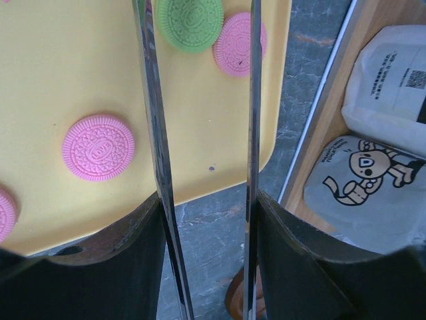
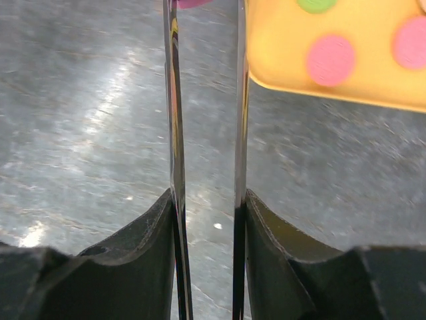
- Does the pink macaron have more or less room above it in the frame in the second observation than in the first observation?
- less
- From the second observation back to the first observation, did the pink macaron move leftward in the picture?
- yes
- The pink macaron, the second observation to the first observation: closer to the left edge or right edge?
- left edge
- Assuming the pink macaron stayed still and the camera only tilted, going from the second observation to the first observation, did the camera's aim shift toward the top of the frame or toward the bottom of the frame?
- toward the top of the frame
